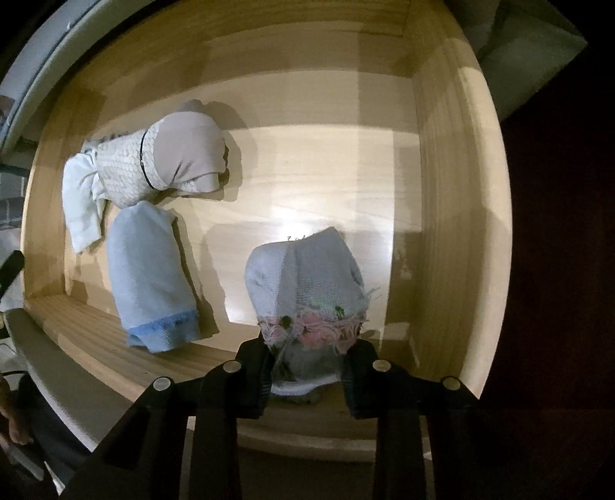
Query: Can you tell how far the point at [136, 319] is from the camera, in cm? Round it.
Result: 14
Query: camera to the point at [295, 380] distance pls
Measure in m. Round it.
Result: 0.09
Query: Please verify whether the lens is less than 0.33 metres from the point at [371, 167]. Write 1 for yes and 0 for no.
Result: 1
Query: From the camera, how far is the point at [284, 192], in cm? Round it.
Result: 16
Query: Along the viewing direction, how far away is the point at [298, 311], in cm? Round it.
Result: 9
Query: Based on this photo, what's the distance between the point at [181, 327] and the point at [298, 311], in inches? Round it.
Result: 4
